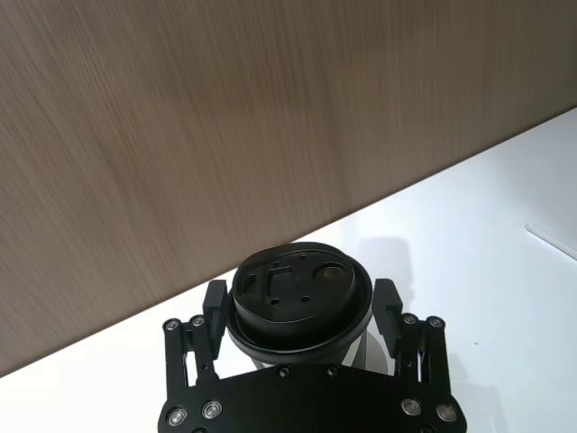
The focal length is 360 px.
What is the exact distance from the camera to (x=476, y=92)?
482 mm

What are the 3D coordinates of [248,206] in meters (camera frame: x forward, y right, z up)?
(0.395, -0.044, 0.014)

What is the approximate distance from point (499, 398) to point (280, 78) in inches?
12.52

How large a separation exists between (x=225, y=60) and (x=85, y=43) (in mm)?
114

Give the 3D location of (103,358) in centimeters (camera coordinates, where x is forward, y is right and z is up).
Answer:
(33.6, -17.6, -13.4)

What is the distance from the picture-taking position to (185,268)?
38.9 centimetres

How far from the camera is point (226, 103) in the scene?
0.34m

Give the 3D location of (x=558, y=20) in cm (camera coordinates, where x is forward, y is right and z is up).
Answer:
(49.9, 38.3, 28.0)

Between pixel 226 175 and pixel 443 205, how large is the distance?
0.24 m

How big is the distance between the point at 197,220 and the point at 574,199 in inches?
15.98

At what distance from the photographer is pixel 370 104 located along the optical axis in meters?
0.41

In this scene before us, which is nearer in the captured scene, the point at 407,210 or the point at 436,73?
the point at 407,210

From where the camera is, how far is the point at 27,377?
1.090 ft

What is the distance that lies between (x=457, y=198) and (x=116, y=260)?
0.38 metres

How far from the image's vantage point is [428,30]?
41.0cm

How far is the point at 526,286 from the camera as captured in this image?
11.20 inches

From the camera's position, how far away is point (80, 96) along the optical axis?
0.29m

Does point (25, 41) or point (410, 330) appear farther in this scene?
point (25, 41)

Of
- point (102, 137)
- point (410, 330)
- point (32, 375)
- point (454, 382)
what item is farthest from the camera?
point (32, 375)

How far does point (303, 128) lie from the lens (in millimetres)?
388

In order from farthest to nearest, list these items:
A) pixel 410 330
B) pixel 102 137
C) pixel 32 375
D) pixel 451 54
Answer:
pixel 451 54
pixel 32 375
pixel 102 137
pixel 410 330

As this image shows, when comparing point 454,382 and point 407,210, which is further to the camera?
point 407,210

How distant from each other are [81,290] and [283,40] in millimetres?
315
